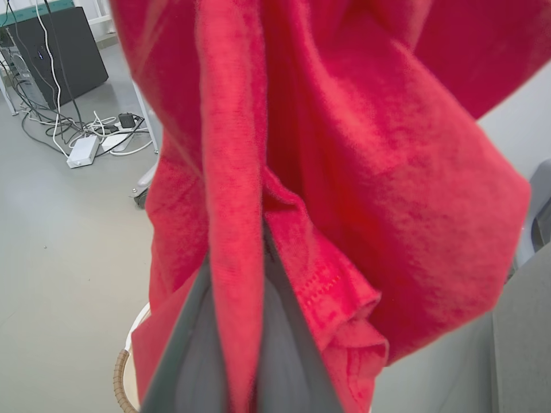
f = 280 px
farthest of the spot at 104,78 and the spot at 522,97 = The spot at 104,78
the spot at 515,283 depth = 17.3 in
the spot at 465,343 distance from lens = 21.8 in
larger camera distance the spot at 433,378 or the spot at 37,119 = The spot at 37,119
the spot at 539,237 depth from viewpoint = 25.7 in
